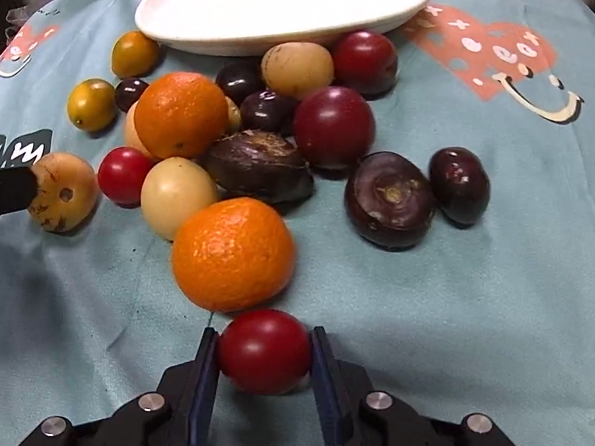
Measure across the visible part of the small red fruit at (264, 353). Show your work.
Physical span ≈ 2.9 cm
Edges: (263, 308), (266, 395)
Span in pixels = √((266 − 263)² + (395 − 308)²) = 87 px
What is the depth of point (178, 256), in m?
0.120
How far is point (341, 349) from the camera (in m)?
0.129
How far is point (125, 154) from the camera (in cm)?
16.2
